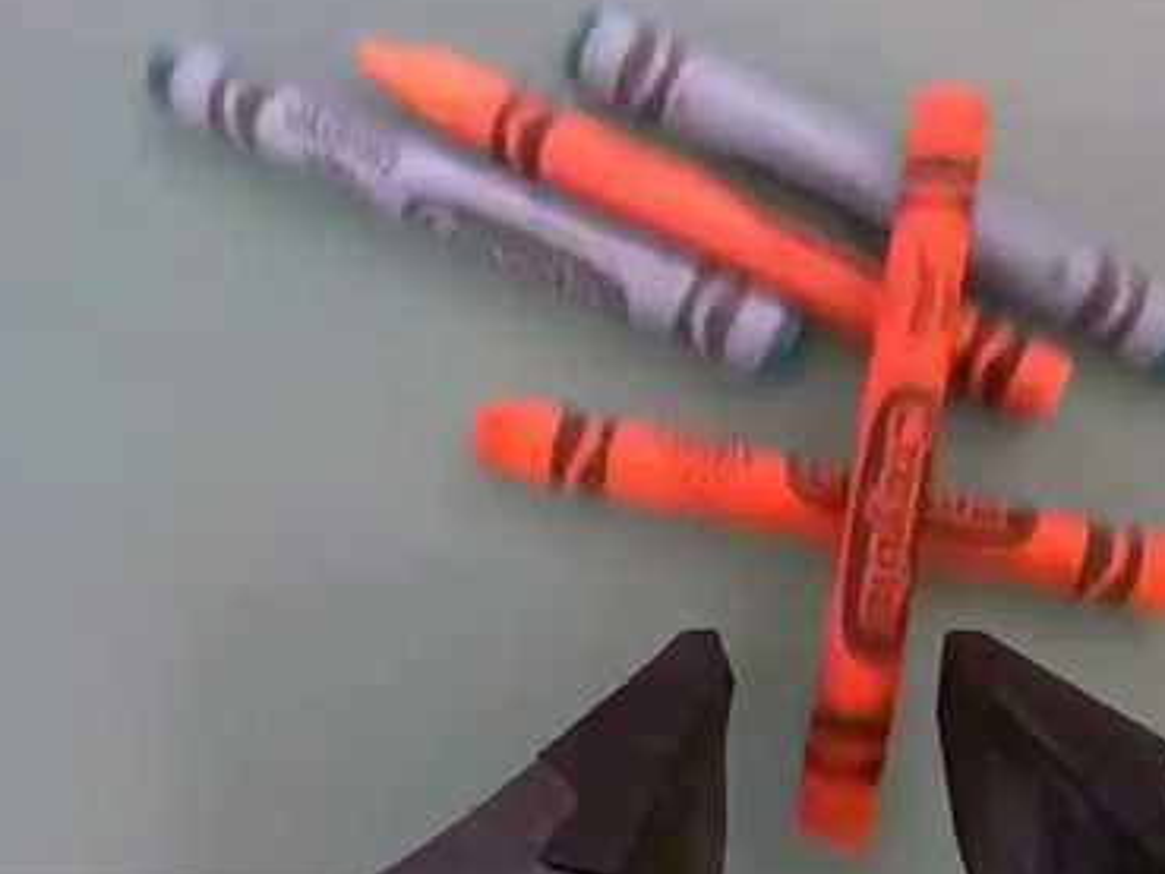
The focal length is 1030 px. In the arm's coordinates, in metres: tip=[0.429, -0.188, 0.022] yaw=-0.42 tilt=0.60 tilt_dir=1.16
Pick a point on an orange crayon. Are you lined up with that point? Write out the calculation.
Orange crayon: at (872, 528)
Going straight down, the gripper lands at: (833, 679)
Error right in the picture ≈ 0.005 m
Error up in the picture ≈ 0.016 m
Picture right, in the arm's axes = (cos(yaw), sin(yaw)) = (cos(-0.42), sin(-0.42)) = (0.913, -0.408)
Picture up, in the arm's axes = (-sin(yaw), cos(yaw)) = (0.408, 0.913)
Move = error right · picture right + error up · picture up = 0.005 · (0.913, -0.408) + 0.016 · (0.408, 0.913) = (0.011, 0.013) m
Goal = tip + move = (0.429, -0.188) + (0.011, 0.013) = (0.440, -0.175) m
Distance to move = √(0.011² + 0.013²) = 0.017 m
Lined up (within 0.02 m)? 0.017 < 0.02, so yes
